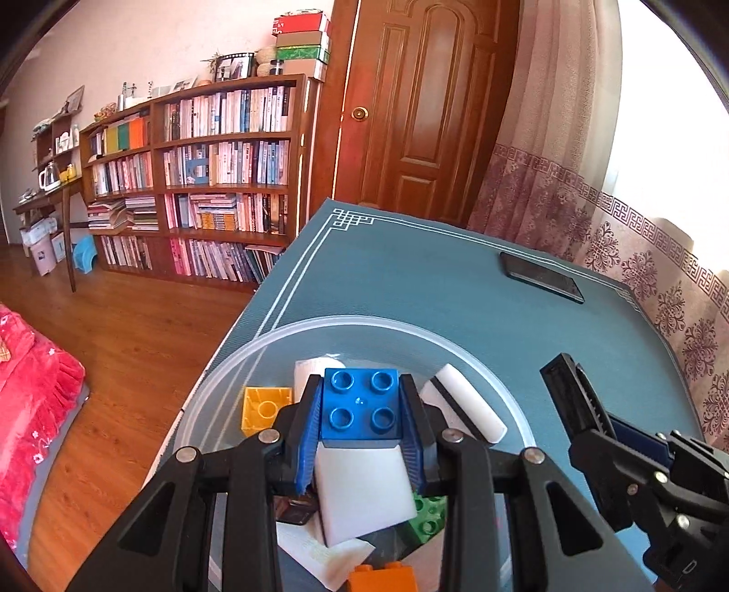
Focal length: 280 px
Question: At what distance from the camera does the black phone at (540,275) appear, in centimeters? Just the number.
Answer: 38.7

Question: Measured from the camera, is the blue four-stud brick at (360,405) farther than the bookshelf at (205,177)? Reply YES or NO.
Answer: NO

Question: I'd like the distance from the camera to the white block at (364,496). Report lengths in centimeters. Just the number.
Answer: 11.0

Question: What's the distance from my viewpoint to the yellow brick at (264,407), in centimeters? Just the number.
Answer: 16.0

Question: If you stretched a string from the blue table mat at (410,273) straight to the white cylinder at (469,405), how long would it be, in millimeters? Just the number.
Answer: 220

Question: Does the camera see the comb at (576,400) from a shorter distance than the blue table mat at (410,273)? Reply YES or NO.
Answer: YES

